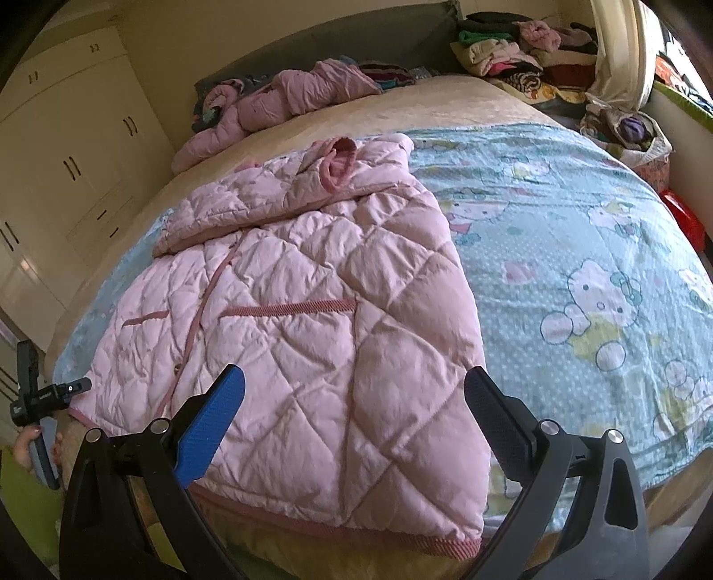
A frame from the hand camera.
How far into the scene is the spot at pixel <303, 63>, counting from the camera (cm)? About 144.8 cm
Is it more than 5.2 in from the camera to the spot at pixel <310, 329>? Yes
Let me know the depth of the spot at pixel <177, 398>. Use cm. About 20.2 cm
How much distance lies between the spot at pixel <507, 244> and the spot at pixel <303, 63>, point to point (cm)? About 208.7 cm
